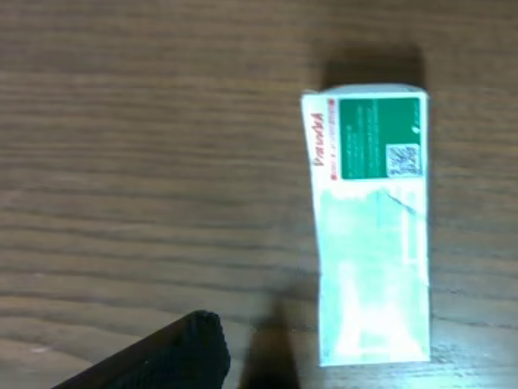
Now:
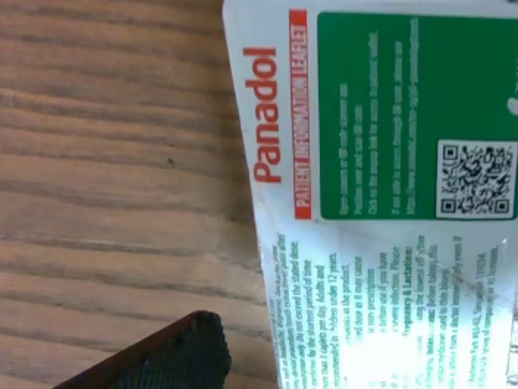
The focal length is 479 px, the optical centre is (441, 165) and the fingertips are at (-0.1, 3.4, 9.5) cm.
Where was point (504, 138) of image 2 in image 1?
[412, 142]
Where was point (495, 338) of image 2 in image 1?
[419, 232]
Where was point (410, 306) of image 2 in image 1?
[379, 217]
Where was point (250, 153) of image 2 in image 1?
[311, 154]
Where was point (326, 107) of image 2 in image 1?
[342, 134]
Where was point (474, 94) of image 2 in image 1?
[399, 126]
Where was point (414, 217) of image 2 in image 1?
[379, 177]
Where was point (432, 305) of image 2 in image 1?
[389, 216]
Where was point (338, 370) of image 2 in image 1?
[349, 250]
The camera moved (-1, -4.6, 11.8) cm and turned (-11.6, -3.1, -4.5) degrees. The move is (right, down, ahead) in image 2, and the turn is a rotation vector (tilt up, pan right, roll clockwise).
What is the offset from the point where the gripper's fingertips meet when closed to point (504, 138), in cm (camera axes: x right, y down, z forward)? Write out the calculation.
Match in image 1: (412, 142)
Lens distortion: small
With the camera's turn undone = (412, 142) rotated by (11.6, 3.1, 4.5) degrees = (443, 41)
Disparity in y = 41 - 138 = -97 px
Pixels from centre = 41 - 165 = -124 px
Depth = (focal length * move down - pixels from centre * move ahead) / disparity = (479 * (-4.6) - (-124) * 11.8) / (-97) = (-2203.4 - (-1463.2)) / (-97) = -740.2 / (-97) = 7.6 cm
Right of the camera = (x - centre x) * depth / focal length = (504 - 441) * 7.6 / 479 = 1.0 cm
Down from the camera = (y - centre y) * depth / focal length = (138 - 165) * 7.6 / 479 = -0.4 cm
From the fingertips = (right, down, depth) - fingertips = (1.0, -0.4, 7.6) - (-0.1, 3.4, 9.5) = (1.1, -3.8, -1.9) cm
Between the fingers? no
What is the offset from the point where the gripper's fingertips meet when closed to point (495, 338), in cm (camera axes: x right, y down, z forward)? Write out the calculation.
Match in image 1: (419, 232)
Lens distortion: small
With the camera's turn undone = (419, 232) rotated by (11.6, 3.1, 4.5) degrees = (444, 134)
Disparity in y = 134 - 338 = -204 px
Pixels from centre = 134 - 165 = -31 px
Depth = (focal length * move down - pixels from centre * move ahead) / disparity = (479 * (-4.6) - (-31) * 11.8) / (-204) = (-2203.4 - (-365.8)) / (-204) = -1837.6 / (-204) = 9.0 cm
Right of the camera = (x - centre x) * depth / focal length = (495 - 441) * 9.0 / 479 = 1.0 cm
Down from the camera = (y - centre y) * depth / focal length = (338 - 165) * 9.0 / 479 = 3.3 cm
From the fingertips = (right, down, depth) - fingertips = (1.0, 3.3, 9.0) - (-0.1, 3.4, 9.5) = (1.1, -0.1, -0.5) cm
Between the fingers? yes
